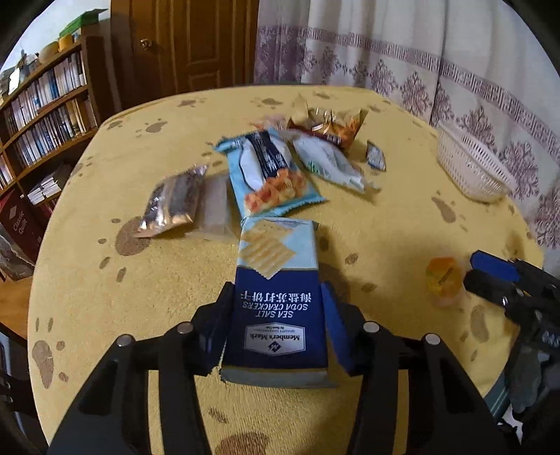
> How far does the camera sit from point <160, 145>, in cm? No need to be exact. Just the number.
25
> How far does the camera sit from point <392, 96>, in cm? No need to be exact. Just the number.
51
> How far does the camera sit from point <108, 121>, in cm? No need to be exact. Just the number.
33
> How far does the camera sit from point <139, 292>, in cm? No need to be exact. Just the number.
13
> How far does the camera sit from point <270, 168>, in cm? No need to be exact. Just the number.
19
> How far does the camera sit from point <412, 329>, in cm? No need to be exact. Just the number.
13
> What is the true 3D distance from point <270, 168> to point <392, 96>, in cm? No need to be exact. Just the number.
62
> Can you tell how far point <356, 279> is from the camera, in cm? No need to be exact. Just the number.
16
